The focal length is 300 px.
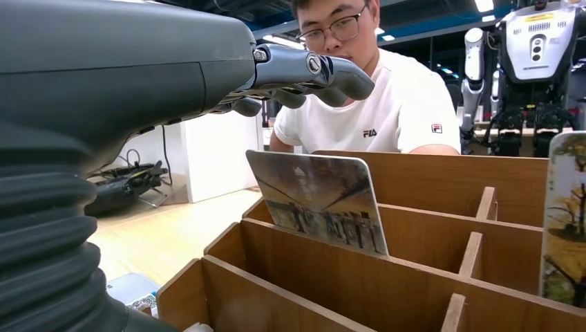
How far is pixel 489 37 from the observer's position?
1.66 metres

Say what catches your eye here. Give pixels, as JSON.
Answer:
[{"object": "picture card", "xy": [320, 197]}]
